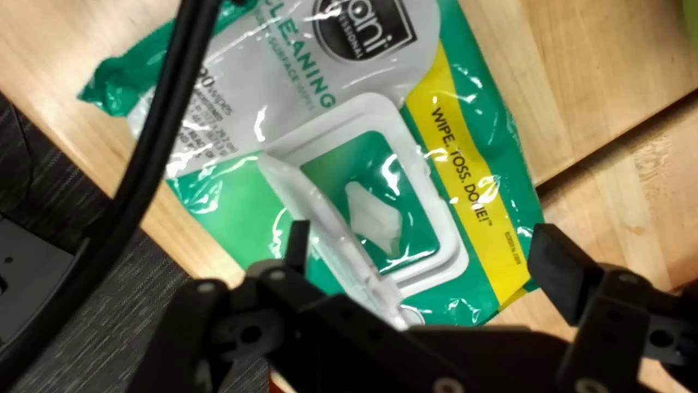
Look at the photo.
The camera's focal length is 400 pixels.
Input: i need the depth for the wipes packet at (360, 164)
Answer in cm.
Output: 18.2 cm
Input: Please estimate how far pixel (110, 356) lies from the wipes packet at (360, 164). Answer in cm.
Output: 159.1 cm
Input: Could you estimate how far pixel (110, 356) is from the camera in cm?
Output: 140.5 cm
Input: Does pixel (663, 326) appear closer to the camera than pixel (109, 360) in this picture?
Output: Yes
